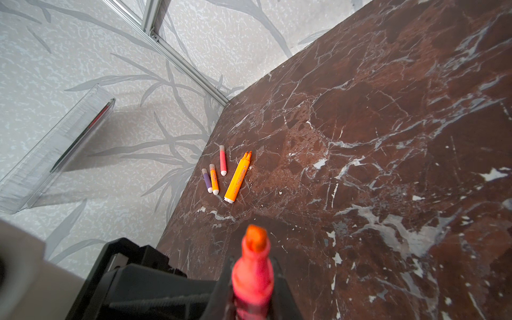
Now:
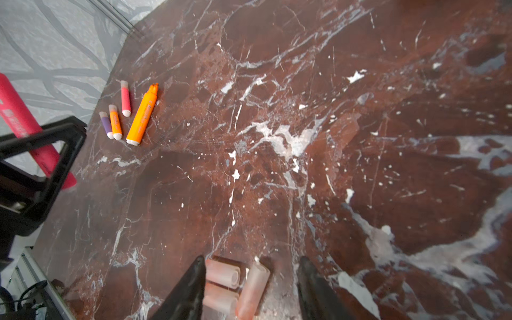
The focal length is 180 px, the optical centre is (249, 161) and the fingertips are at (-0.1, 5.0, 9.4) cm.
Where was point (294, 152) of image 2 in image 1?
[413, 250]
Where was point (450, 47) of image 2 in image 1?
out of view
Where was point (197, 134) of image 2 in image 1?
[290, 204]
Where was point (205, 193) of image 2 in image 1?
[302, 269]
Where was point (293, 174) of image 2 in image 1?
[415, 278]
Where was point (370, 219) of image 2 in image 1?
out of view
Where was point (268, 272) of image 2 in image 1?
out of view
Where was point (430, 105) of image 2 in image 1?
out of view
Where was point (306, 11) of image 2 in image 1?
[406, 97]
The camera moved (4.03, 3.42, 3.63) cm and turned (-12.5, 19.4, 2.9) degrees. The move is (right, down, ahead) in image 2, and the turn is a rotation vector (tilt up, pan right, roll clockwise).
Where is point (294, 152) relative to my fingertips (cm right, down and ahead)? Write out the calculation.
In image 1: (413, 250)
Lens distortion: small, but non-square pixels can throw off triangulation
Depth by eye ≈ 16.9 cm
Right of the camera = (x - centre x) * depth / focal length = (294 - 249) * 16.9 / 180 = 4.2 cm
Down from the camera = (y - centre y) * depth / focal length = (152 - 161) * 16.9 / 180 = -0.8 cm
From the fingertips = (right, down, depth) - fingertips = (4.2, -0.8, 16.9) - (-0.1, 5.0, 9.4) = (4.3, -5.8, 7.5) cm
Between the fingers? no
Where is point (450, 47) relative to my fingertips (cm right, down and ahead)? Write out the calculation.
In image 1: out of view, so can't triangulate
Depth by eye ≈ 13.1 cm
Right of the camera ≈ 14.6 cm
Down from the camera ≈ -7.8 cm
From the fingertips = (right, down, depth) - fingertips = (14.6, -7.8, 13.1) - (-0.1, 5.0, 9.4) = (14.7, -12.8, 3.7) cm
Between the fingers? no
